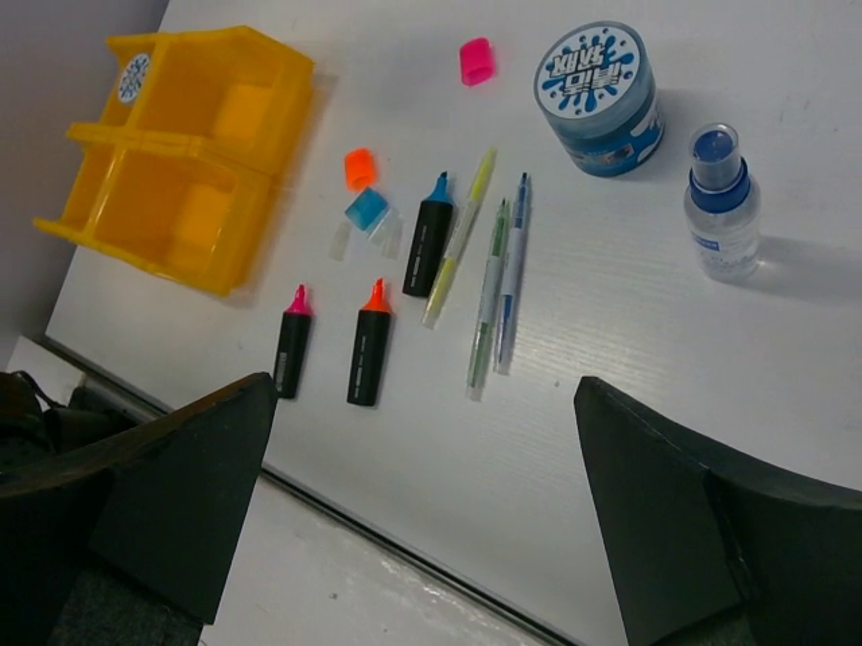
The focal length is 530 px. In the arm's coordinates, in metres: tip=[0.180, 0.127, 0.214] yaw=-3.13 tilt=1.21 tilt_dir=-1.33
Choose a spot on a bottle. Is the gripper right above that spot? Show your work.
Bottle: at (722, 195)
Where the gripper would land: (608, 431)
Error right in the picture ≈ 0.079 m
Error up in the picture ≈ 0.085 m
Picture right, in the arm's axes = (cos(yaw), sin(yaw)) = (cos(-3.13), sin(-3.13)) = (-1.000, -0.012)
Picture up, in the arm's axes = (-sin(yaw), cos(yaw)) = (0.012, -1.000)
Move = error right × picture right + error up × picture up = 0.079 × (-1.000, -0.012) + 0.085 × (0.012, -1.000) = (-0.078, -0.086) m
Target = tip + move = (0.180, 0.127) + (-0.078, -0.086) = (0.102, 0.041) m
Distance to move = √((-0.078)² + (-0.086)²) = 0.116 m
Lined up (within 0.02 m)? 0.116 ≥ 0.02, so no
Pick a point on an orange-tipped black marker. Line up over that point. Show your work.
Orange-tipped black marker: at (375, 316)
Where the gripper would land: (608, 431)
Error right in the picture ≈ -0.165 m
Error up in the picture ≈ 0.089 m
Picture right, in the arm's axes = (cos(yaw), sin(yaw)) = (cos(-3.13), sin(-3.13)) = (-1.000, -0.012)
Picture up, in the arm's axes = (-sin(yaw), cos(yaw)) = (0.012, -1.000)
Move = error right × picture right + error up × picture up = -0.165 × (-1.000, -0.012) + 0.089 × (0.012, -1.000) = (0.166, -0.087) m
Target = tip + move = (0.180, 0.127) + (0.166, -0.087) = (0.346, 0.040) m
Distance to move = √(0.166² + (-0.087)²) = 0.187 m
Lined up to begin with (within 0.02 m)? 0.187 ≥ 0.02, so no
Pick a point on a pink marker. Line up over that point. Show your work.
Pink marker: at (298, 315)
Where the gripper would land: (608, 431)
Error right in the picture ≈ -0.248 m
Error up in the picture ≈ 0.102 m
Picture right, in the arm's axes = (cos(yaw), sin(yaw)) = (cos(-3.13), sin(-3.13)) = (-1.000, -0.012)
Picture up, in the arm's axes = (-sin(yaw), cos(yaw)) = (0.012, -1.000)
Move = error right × picture right + error up × picture up = -0.248 × (-1.000, -0.012) + 0.102 × (0.012, -1.000) = (0.249, -0.099) m
Target = tip + move = (0.180, 0.127) + (0.249, -0.099) = (0.429, 0.028) m
Distance to move = √(0.249² + (-0.099)²) = 0.268 m
Lined up to begin with (within 0.02 m)? 0.268 ≥ 0.02, so no
